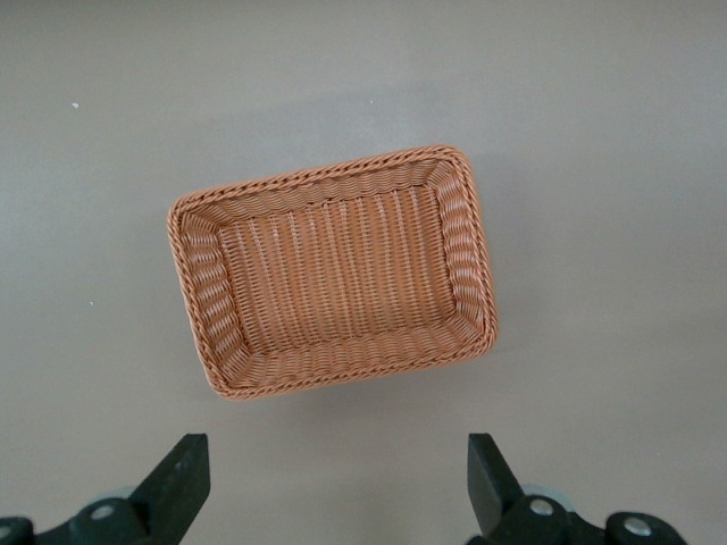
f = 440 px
### Which is at less depth: point (x=135, y=453) or point (x=201, y=308)?
point (x=201, y=308)

### From the camera, how far is point (x=652, y=327)?
55.8 cm

### Estimate the distance from the camera to point (x=38, y=509).
58.9 cm

### Say the depth of point (x=120, y=399).
57.0 cm

### Distance of point (x=365, y=328) from the lens?
55.6 cm

### At what distance from the camera does point (x=698, y=165) appear?
53.2 cm

### Estimate the true distance between point (x=652, y=327) and point (x=201, y=308).
55.5 cm

